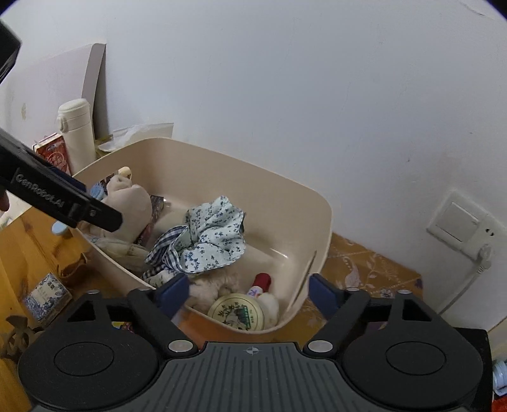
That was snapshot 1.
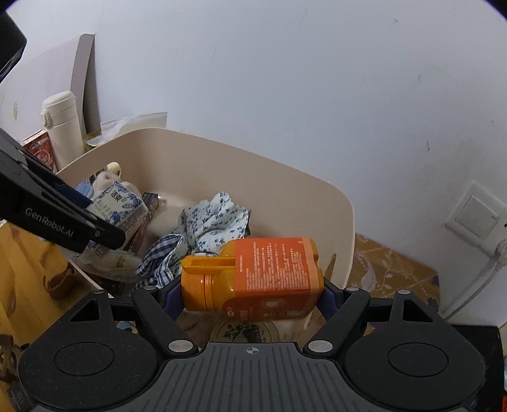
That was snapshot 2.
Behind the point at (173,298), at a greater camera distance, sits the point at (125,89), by 0.30 m.
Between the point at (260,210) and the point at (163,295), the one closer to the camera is the point at (163,295).
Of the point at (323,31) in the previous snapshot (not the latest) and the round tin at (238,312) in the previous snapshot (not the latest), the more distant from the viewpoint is the point at (323,31) in the previous snapshot (not the latest).
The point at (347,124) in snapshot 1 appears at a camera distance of 0.31 m.
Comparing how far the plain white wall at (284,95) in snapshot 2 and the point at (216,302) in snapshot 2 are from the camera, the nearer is the point at (216,302) in snapshot 2.
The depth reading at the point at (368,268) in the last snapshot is 0.32 m.
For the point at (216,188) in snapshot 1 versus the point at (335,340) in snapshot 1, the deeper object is the point at (216,188) in snapshot 1.
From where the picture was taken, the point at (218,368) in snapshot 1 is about 0.05 m away.
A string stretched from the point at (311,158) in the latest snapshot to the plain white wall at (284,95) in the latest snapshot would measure 0.10 m.
